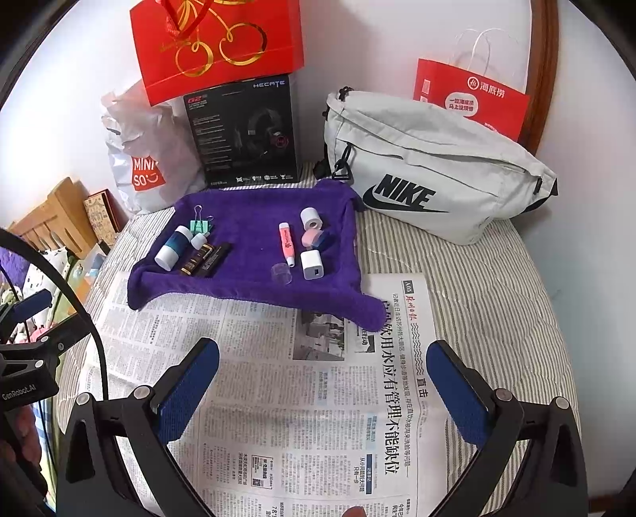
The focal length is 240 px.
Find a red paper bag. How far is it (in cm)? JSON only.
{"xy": [473, 96], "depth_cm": 30.0}
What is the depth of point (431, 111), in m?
0.302
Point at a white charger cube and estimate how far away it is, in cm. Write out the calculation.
Position in the image: (312, 263)
Endpoints: (309, 250), (314, 279)
Apparent span = √((314 - 309)² + (279 - 250)²) = 29 px
Real span ≈ 3.9 cm
Depth = focal length × real span / apparent span = 240 × 3.9 / 29 = 32.3 cm
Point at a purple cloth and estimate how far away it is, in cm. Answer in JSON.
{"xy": [247, 223], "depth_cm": 41.1}
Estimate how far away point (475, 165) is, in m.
0.285
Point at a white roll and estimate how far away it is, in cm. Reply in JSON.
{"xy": [311, 218], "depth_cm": 37.2}
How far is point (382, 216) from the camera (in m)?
0.419
